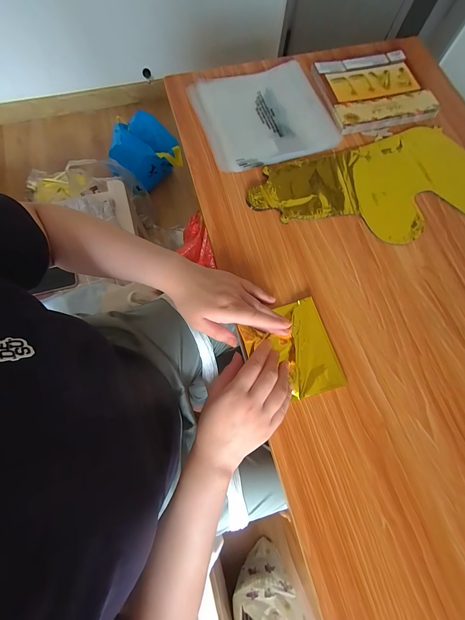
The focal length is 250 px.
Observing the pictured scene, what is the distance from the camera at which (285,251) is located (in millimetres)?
382

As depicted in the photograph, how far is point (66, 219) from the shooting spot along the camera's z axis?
1.152 ft

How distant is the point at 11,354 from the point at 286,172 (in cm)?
43.3

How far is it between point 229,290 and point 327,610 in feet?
1.174

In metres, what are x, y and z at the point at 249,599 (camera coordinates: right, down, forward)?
(0.047, 0.819, 0.714)

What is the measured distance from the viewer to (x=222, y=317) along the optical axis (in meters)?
0.319

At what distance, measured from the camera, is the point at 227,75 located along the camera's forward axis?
0.477 meters

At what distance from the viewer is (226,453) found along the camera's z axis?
287 millimetres

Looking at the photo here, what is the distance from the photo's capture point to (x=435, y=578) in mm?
272

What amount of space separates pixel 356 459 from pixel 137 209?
3.913 ft

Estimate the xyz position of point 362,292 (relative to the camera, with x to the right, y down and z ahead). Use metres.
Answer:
(0.190, -0.025, 0.367)

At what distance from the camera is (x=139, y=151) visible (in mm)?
1148

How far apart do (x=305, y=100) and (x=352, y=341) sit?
1.412 feet

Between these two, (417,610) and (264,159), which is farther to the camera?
(264,159)

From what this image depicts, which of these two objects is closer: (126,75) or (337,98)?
(337,98)

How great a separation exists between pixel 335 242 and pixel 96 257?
34.4 cm

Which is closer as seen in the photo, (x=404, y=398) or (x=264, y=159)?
(x=404, y=398)

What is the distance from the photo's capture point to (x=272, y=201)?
40.3 cm

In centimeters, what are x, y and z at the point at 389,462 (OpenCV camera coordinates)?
(19.0, 18.5, 30.7)

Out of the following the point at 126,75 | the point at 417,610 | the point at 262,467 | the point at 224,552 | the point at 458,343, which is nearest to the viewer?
the point at 417,610

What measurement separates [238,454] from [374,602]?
207mm

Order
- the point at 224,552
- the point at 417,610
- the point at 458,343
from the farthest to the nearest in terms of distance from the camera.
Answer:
the point at 224,552 > the point at 458,343 > the point at 417,610

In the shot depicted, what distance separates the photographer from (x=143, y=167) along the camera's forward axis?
3.908ft
